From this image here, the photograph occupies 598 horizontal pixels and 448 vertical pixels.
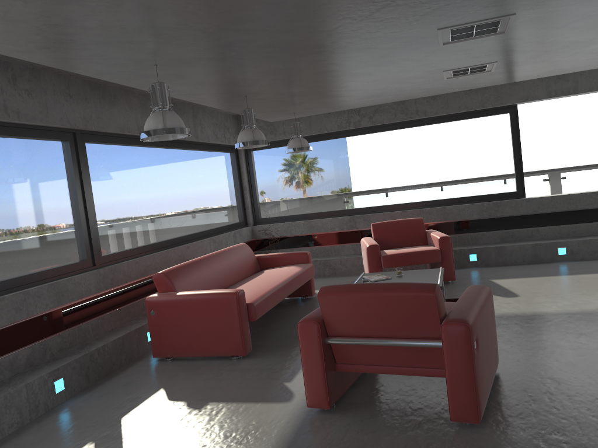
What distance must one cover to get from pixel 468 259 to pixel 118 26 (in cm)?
653

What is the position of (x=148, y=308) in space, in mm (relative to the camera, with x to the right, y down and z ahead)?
(-1503, 849, 5177)

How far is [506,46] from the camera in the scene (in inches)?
190

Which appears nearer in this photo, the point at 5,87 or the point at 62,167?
the point at 5,87

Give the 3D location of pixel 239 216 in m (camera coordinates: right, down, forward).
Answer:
(-1.09, -0.14, 9.43)

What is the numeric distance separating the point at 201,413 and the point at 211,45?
8.77 ft

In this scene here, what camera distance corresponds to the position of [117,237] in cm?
605

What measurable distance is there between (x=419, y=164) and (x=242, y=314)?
5.00 meters

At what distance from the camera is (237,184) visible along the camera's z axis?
9430 millimetres

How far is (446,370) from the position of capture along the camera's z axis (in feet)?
10.3

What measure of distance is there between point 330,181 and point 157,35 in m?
6.12

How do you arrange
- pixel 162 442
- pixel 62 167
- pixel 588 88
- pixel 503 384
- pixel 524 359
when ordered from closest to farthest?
pixel 162 442, pixel 503 384, pixel 524 359, pixel 62 167, pixel 588 88

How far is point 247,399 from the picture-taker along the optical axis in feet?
13.1

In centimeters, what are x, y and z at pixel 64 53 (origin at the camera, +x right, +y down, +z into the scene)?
(-156, -113, 344)

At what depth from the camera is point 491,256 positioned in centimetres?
803

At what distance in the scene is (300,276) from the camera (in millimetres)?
6509

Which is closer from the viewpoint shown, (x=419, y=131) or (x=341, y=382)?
(x=341, y=382)

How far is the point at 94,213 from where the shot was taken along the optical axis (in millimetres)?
5639

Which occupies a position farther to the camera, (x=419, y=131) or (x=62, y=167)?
(x=419, y=131)

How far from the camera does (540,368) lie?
3888 millimetres

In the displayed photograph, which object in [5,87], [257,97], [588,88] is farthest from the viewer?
[588,88]

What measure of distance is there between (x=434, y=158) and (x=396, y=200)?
0.95 m

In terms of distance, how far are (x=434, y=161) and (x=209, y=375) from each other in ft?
18.5
